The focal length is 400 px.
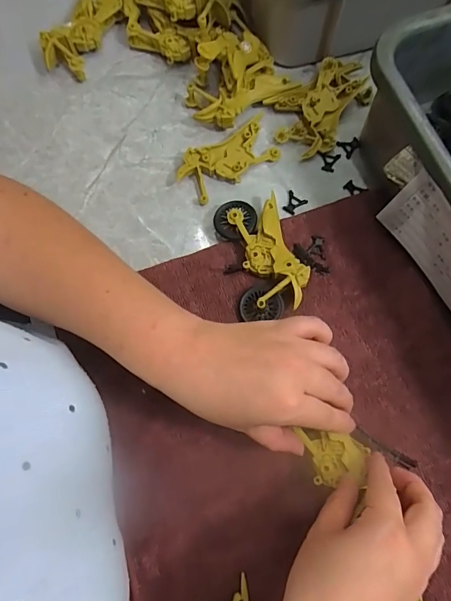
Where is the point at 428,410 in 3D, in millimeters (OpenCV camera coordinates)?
(170, 92, 316)

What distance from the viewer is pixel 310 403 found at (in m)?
0.248

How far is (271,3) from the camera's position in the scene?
0.389m

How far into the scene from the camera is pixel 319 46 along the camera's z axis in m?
0.403

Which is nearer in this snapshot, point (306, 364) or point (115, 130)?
point (306, 364)

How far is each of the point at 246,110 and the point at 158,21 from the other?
0.434 feet

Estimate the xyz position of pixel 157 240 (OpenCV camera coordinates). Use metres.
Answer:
(-0.060, -0.053, 0.374)

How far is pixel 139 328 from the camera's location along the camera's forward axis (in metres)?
0.256

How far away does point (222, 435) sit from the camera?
1.033ft

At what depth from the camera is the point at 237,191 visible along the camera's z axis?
384mm

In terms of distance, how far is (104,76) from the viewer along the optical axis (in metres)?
0.431

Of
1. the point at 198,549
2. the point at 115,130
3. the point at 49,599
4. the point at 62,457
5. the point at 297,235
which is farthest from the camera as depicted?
the point at 115,130

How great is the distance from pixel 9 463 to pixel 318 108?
1.263ft

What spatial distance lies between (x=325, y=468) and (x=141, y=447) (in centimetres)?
14.2

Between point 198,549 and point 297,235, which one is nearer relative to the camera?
point 198,549

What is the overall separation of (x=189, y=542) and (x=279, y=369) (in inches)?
6.32

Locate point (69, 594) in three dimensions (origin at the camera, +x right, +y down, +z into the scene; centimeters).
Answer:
(-8.2, 15.6, 20.6)

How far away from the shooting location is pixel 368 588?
0.189m

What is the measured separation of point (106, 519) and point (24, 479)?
0.220ft

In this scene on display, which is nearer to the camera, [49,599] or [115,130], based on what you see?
[49,599]

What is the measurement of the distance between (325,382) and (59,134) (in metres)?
0.346

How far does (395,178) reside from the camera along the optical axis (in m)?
0.312

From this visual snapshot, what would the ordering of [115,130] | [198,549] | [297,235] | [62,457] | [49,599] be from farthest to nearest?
[115,130], [297,235], [198,549], [62,457], [49,599]
